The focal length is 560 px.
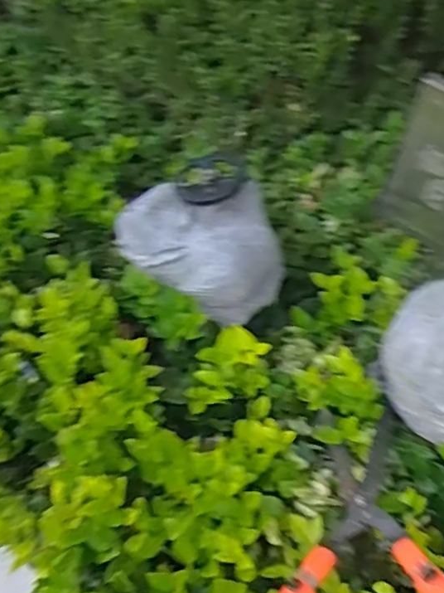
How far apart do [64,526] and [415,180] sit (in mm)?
790

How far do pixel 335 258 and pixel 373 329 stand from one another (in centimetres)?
18.2

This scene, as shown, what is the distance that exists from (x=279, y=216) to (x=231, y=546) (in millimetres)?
728

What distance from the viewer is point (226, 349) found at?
1013 millimetres

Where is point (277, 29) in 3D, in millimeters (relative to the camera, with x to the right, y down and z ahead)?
(124, -591, 1225)

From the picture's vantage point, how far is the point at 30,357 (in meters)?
1.041

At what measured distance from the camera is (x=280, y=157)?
143.7 cm

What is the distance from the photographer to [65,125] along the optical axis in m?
1.559

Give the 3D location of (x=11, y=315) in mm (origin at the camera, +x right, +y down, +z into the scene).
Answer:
(-408, 36, 1118)

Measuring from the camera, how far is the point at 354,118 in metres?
1.380

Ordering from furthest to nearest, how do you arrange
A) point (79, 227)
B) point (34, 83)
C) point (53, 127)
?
point (34, 83), point (53, 127), point (79, 227)

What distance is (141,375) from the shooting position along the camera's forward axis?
3.297 ft

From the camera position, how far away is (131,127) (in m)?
1.782

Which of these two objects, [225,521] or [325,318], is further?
[325,318]

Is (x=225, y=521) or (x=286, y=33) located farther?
(x=286, y=33)

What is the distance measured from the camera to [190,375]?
1056 mm

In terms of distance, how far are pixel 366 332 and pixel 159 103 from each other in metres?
0.967

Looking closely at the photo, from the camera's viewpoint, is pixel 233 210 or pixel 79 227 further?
pixel 79 227

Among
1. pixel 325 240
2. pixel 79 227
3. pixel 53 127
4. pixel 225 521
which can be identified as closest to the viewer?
pixel 225 521

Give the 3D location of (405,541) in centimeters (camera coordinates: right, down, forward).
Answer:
(23.6, 31.4, 71.8)

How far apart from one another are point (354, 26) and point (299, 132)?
26.5 centimetres

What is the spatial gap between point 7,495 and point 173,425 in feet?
1.076

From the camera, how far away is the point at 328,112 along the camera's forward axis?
1359mm
